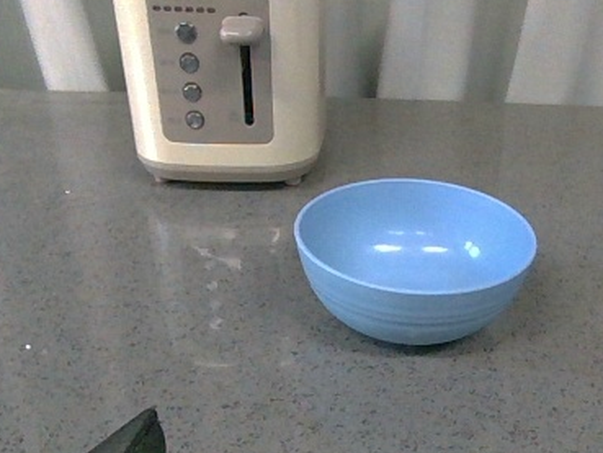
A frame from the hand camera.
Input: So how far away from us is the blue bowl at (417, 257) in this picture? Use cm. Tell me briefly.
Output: The blue bowl at (417, 257) lies at roughly 41.8 centimeters from the camera.
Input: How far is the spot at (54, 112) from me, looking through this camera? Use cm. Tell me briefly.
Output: The spot at (54, 112) sits 74.1 centimeters from the camera.
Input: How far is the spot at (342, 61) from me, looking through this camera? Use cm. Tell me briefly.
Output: The spot at (342, 61) appears at a camera distance of 77.1 centimeters.
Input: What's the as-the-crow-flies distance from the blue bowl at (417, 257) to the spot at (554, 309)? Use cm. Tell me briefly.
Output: Straight-line distance, the blue bowl at (417, 257) to the spot at (554, 309): 9.2 centimeters.
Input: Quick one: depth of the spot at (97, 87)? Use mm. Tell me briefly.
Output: The estimated depth of the spot at (97, 87) from the camera is 805 millimeters.
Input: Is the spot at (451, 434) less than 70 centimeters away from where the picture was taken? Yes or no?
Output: yes
